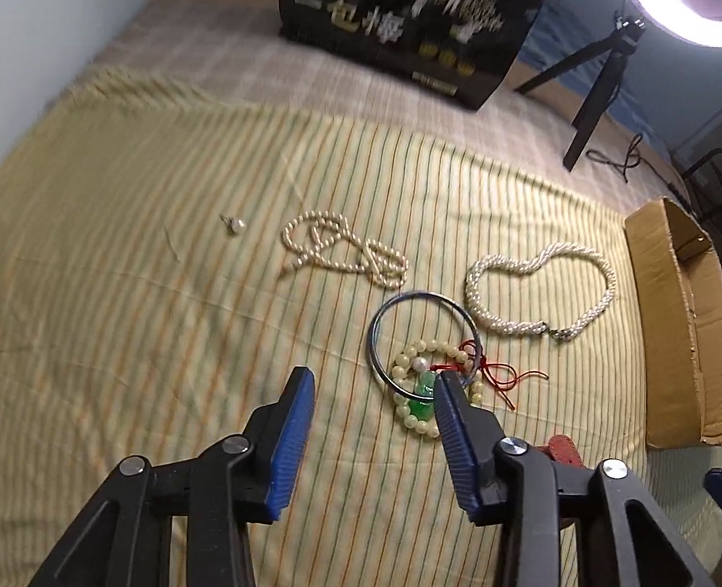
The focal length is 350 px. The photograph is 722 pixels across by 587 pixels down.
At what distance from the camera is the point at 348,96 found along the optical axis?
10.65 inches

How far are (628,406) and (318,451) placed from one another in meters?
0.259

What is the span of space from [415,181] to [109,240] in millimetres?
214

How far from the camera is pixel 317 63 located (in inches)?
10.97

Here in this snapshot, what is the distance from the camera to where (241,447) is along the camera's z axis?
0.075 metres

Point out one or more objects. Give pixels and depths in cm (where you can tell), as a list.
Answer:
- knotted red cord [501,377]
- small pearl earring [236,223]: 20.0 cm
- thin dark metal bangle [420,337]
- green pendant [416,405]: 19.3 cm

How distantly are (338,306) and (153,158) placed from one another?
164mm

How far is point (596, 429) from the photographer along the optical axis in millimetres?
216

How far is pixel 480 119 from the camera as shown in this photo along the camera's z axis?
0.311 meters

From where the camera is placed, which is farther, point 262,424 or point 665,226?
point 665,226

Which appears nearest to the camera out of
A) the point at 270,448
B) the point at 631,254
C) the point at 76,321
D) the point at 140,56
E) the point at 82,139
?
the point at 270,448

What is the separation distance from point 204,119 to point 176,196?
7.2cm

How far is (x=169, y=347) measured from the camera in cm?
16.8

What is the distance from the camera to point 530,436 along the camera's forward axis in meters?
0.201

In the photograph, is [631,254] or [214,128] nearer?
[214,128]

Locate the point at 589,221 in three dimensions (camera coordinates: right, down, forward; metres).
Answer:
(0.226, -0.071, 0.294)

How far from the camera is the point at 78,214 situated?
17.2 cm

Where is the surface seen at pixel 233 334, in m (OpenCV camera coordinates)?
(-0.068, 0.022, 0.181)
